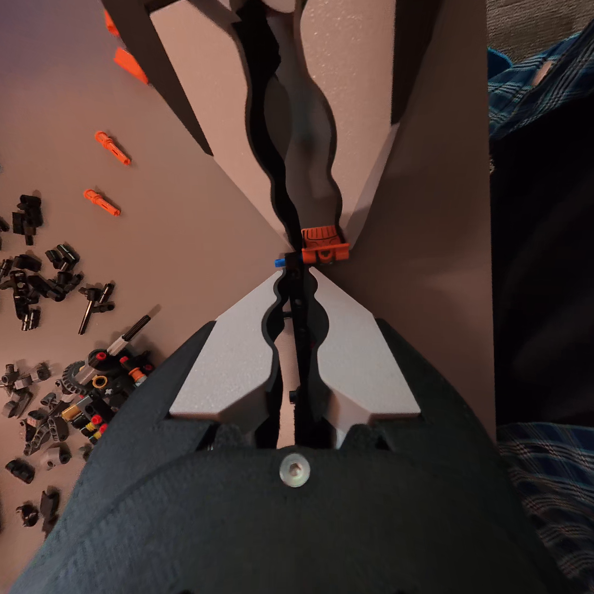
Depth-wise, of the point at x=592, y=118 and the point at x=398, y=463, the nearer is the point at x=398, y=463.
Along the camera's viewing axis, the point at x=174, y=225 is 16.7 centimetres out.
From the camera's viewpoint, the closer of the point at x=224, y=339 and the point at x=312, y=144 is the point at x=224, y=339.
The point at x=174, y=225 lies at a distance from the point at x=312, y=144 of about 10.3 centimetres.
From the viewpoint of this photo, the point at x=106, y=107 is 16.3 centimetres away.
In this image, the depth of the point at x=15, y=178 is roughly 18.6 centimetres.
